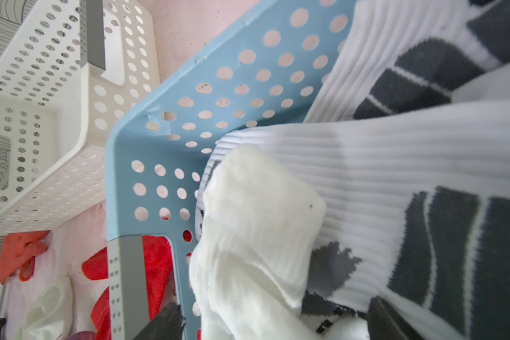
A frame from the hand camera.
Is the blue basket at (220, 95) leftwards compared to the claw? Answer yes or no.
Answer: yes
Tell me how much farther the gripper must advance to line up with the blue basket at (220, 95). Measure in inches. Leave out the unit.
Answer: 3.2
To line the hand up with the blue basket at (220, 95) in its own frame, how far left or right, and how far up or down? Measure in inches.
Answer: left by 1.2 / up by 2.7
